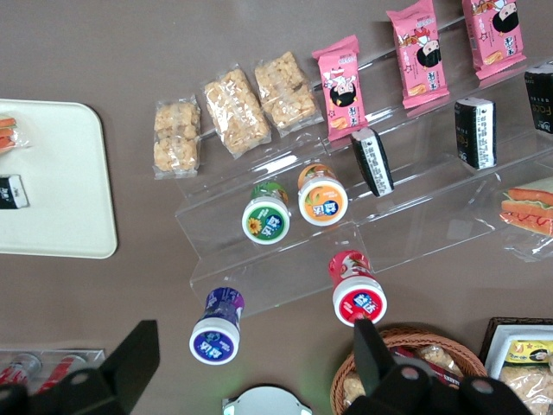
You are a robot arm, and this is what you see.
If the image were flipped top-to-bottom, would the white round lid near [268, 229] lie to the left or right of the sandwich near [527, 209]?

left

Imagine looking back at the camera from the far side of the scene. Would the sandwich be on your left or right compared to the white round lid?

left

